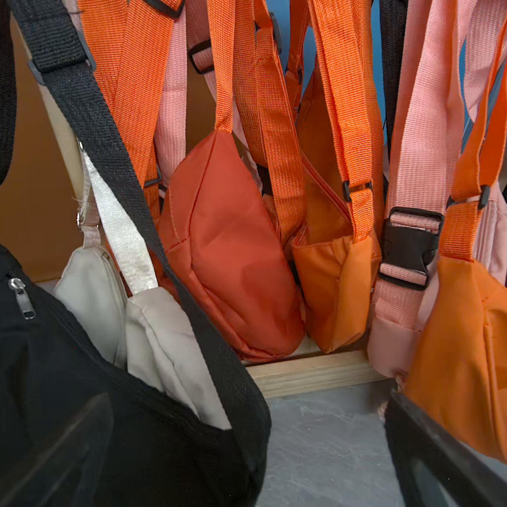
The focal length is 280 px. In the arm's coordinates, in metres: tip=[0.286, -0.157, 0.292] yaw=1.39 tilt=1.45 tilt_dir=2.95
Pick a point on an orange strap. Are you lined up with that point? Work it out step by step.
Orange strap: at (339, 43)
Spot straight below the gripper: below the image
Offset right in the image ≈ 0.054 m
Offset up in the image ≈ 0.164 m
Image right, in the arm's axes = (cos(yaw), sin(yaw)) = (cos(1.39), sin(1.39)) = (0.180, 0.984)
Image up, in the arm's axes = (-sin(yaw), cos(yaw)) = (-0.984, 0.180)
Move = offset right × image right + offset up × image up = 0.054 × (0.180, 0.984) + 0.164 × (-0.984, 0.180) = (-0.152, 0.083) m
Target = tip + move = (0.286, -0.157) + (-0.152, 0.083) = (0.134, -0.074) m
Distance to move = √((-0.152)² + 0.083²) = 0.173 m
Lined up (within 0.02 m)? 0.173 ≥ 0.02, so no
